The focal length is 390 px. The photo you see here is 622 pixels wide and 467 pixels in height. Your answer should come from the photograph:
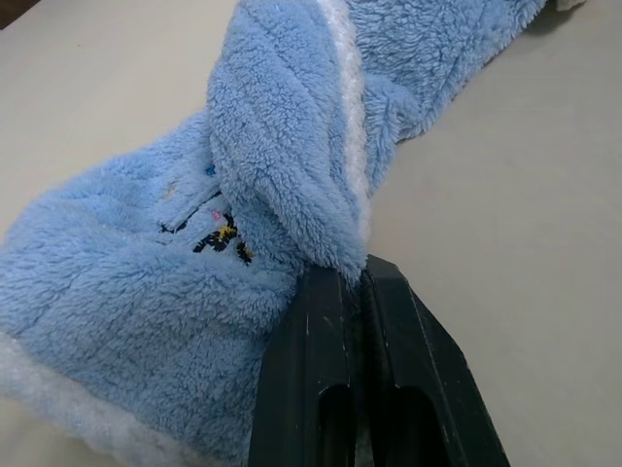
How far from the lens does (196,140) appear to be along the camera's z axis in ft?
0.42

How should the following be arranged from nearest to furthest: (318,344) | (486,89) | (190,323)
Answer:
(318,344) → (190,323) → (486,89)

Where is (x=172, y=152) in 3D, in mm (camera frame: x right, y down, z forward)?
(-47, -28, 129)

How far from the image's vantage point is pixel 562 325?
0.260ft

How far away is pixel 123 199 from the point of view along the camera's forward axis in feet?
0.39

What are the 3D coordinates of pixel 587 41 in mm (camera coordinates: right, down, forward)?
(81, -57, 111)

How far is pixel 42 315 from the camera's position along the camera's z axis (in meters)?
0.08

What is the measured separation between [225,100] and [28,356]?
76 mm

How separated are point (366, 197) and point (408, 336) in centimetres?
4.6

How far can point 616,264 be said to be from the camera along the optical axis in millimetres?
82

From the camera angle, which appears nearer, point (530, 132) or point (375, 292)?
point (375, 292)

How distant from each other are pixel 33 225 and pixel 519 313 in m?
0.12

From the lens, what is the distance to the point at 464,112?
0.11 meters

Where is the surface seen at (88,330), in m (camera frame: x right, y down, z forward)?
(-0.047, 0.020, 0.081)

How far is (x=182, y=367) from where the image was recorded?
0.08 metres

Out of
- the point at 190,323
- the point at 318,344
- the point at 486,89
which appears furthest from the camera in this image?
the point at 486,89

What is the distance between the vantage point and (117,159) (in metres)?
0.13

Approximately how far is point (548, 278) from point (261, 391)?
6.7cm

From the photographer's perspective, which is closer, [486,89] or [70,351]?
[70,351]

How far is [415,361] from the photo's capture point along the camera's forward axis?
6.3 centimetres

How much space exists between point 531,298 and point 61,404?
10.7 cm

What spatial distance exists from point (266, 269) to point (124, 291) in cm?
3.1

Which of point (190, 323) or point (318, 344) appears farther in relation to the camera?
point (190, 323)
